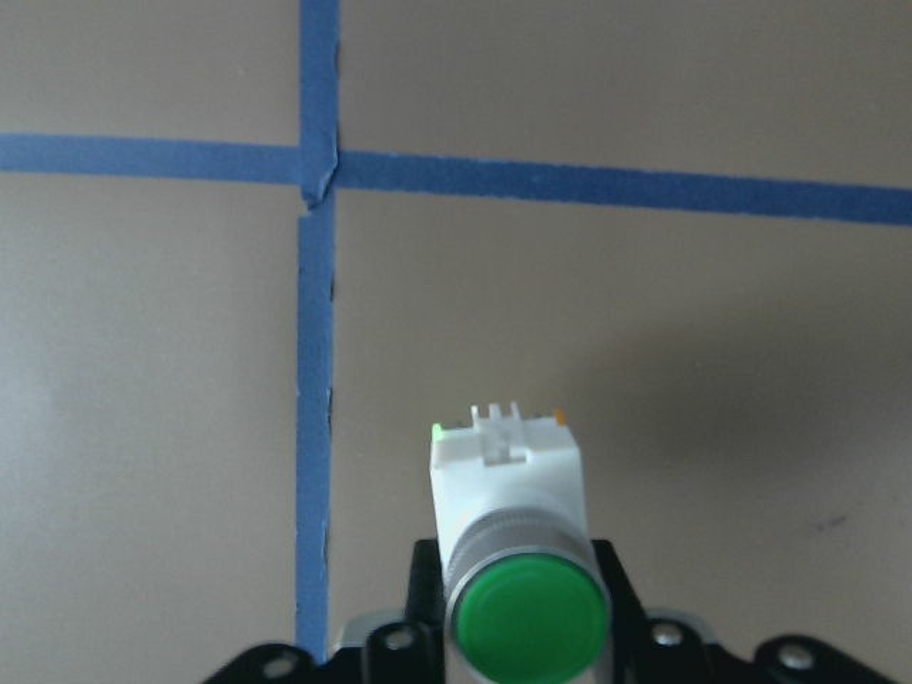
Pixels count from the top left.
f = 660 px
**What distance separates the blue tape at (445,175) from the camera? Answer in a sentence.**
In camera coordinates, the blue tape at (445,175) has a depth of 17.4cm.

